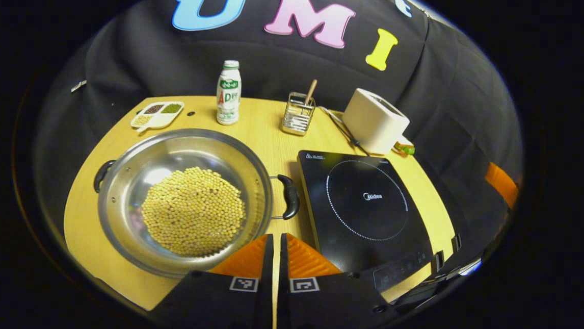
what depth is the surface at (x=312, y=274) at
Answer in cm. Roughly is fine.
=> About 8cm from the camera.
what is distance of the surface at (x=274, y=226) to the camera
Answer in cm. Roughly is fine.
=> It's roughly 25cm from the lens.
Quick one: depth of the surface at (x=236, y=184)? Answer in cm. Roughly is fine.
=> It's roughly 28cm from the lens.
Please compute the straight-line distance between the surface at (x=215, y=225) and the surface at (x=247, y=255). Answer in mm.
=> 151mm or so.
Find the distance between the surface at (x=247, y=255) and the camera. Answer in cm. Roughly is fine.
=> Its depth is about 10cm.
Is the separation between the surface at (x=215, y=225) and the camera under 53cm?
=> Yes.
